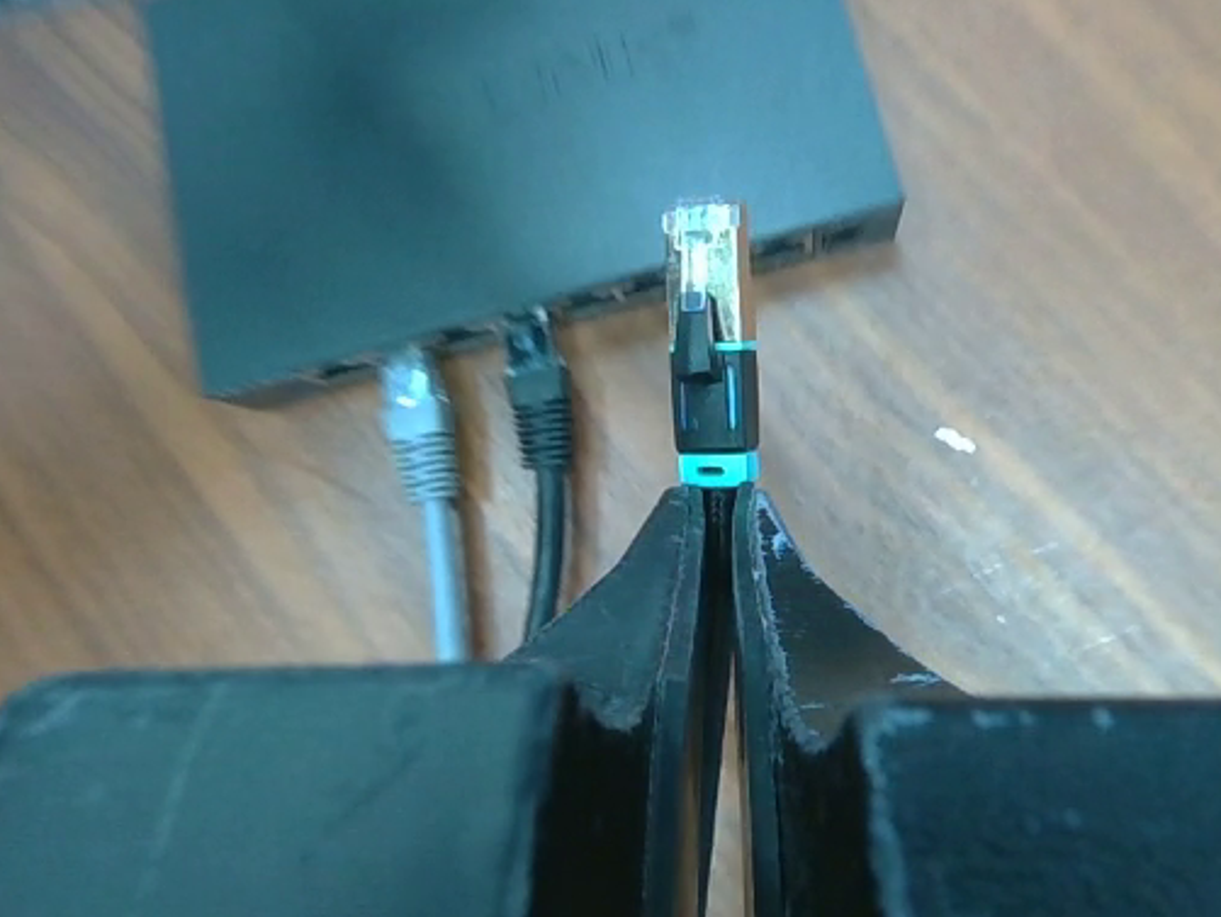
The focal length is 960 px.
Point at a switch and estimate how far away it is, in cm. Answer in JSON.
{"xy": [514, 88], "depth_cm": 21.1}
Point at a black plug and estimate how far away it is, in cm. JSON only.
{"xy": [711, 319], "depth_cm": 13.8}
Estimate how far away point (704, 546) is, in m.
0.12
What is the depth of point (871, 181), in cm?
20.1
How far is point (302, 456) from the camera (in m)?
0.23
